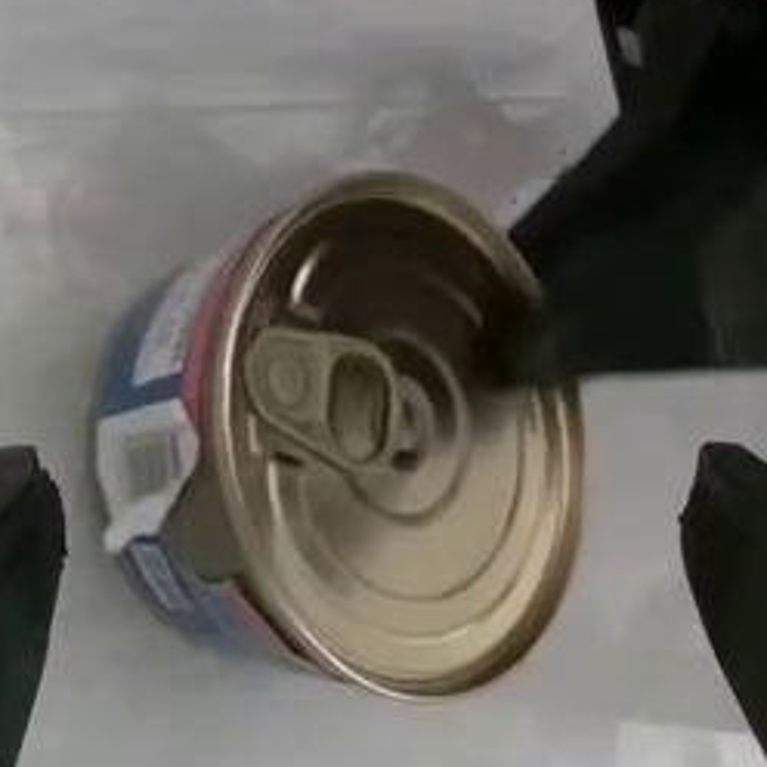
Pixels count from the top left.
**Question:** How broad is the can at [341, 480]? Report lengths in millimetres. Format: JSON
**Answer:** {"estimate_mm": 90}

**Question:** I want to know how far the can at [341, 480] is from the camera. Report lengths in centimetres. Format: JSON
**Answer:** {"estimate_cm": 15.6}

